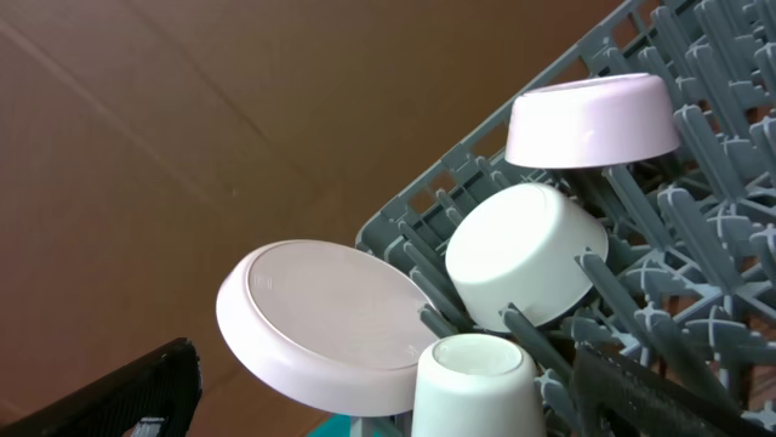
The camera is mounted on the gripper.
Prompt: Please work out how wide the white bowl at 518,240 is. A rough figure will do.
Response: Roughly 104 mm.

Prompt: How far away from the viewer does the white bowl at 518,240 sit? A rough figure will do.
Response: Depth: 255 mm.

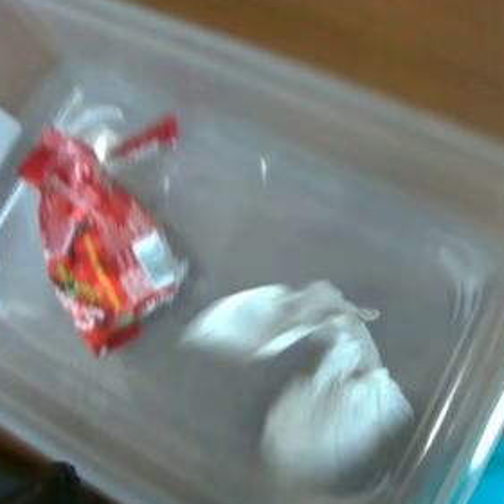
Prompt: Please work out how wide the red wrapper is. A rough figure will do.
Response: Roughly 62 mm.

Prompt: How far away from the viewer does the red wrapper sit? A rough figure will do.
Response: Depth: 325 mm.

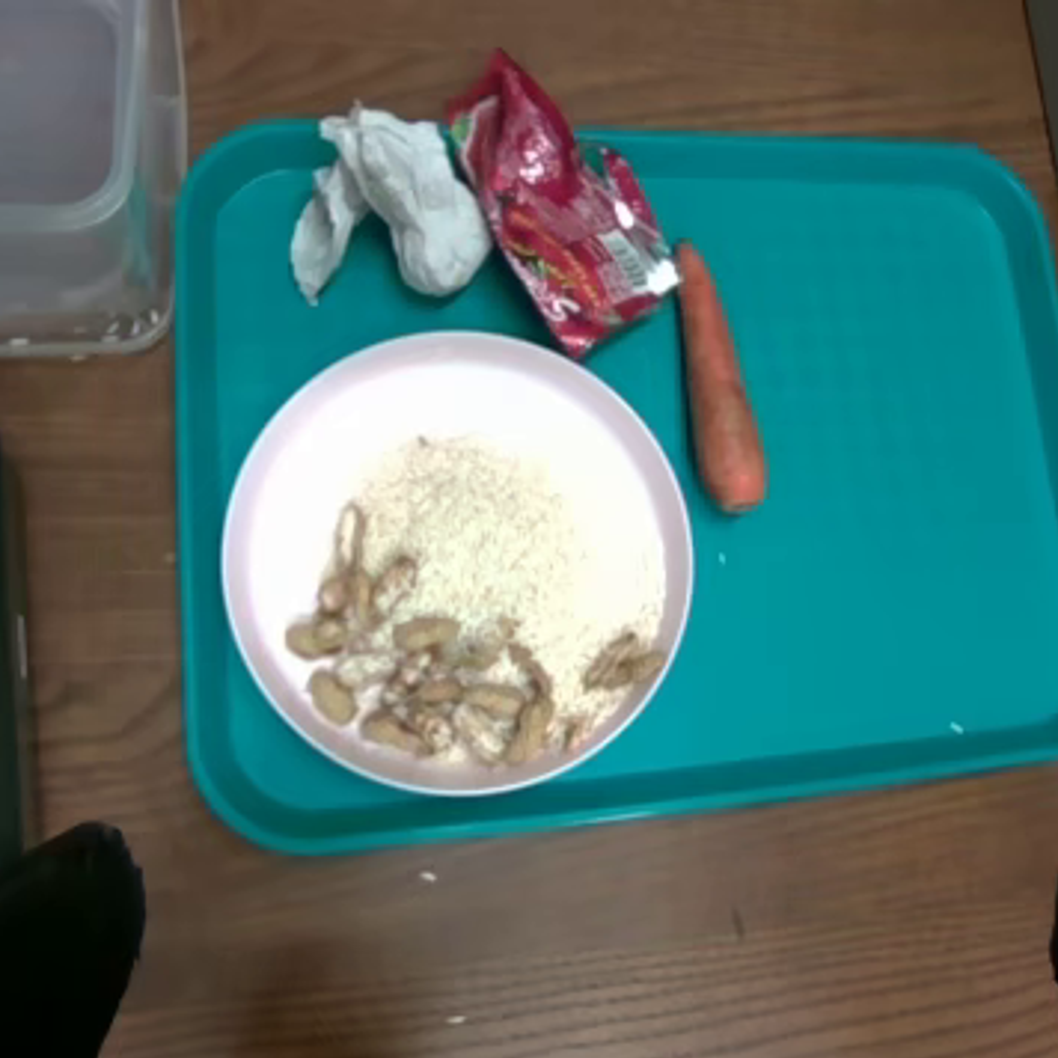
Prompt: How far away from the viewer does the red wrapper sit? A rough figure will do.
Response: Depth: 426 mm.

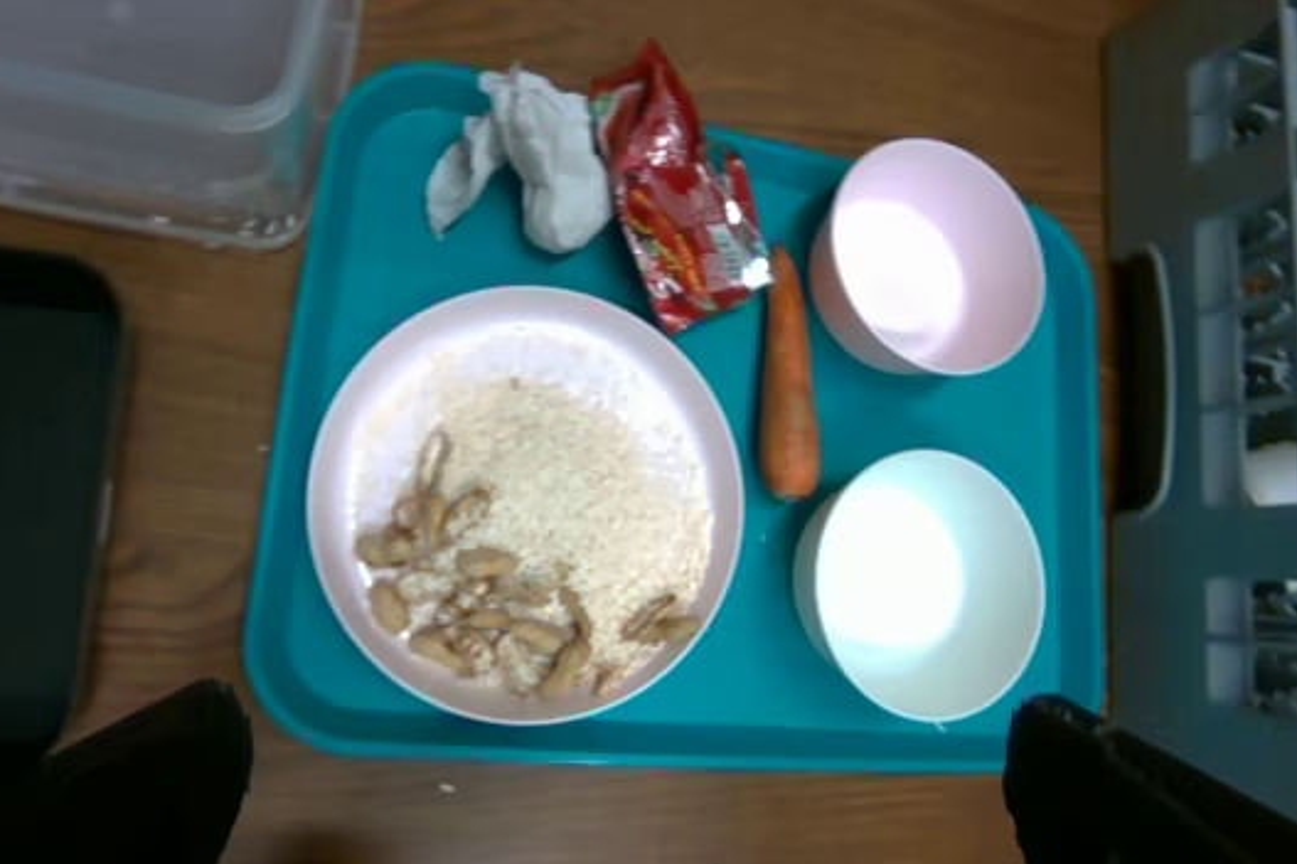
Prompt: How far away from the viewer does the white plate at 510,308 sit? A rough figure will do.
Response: Depth: 353 mm.

